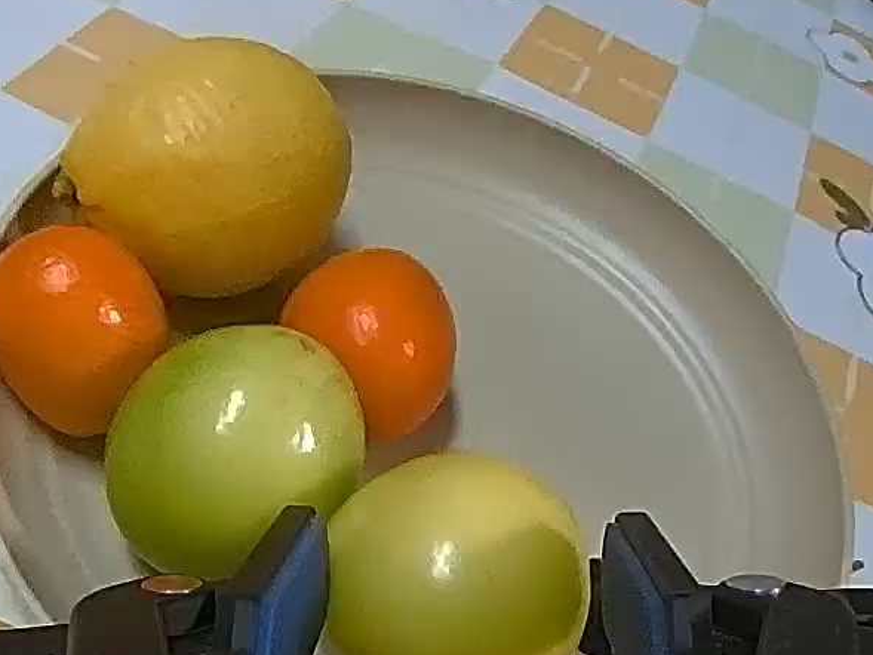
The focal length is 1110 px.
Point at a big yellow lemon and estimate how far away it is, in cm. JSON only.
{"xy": [208, 159], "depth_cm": 21.4}
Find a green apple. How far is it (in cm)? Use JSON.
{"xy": [242, 426], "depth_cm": 17.6}
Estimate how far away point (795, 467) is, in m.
0.249
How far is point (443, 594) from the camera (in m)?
0.163
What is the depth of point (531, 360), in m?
0.267
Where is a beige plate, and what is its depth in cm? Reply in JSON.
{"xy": [629, 359], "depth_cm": 27.4}
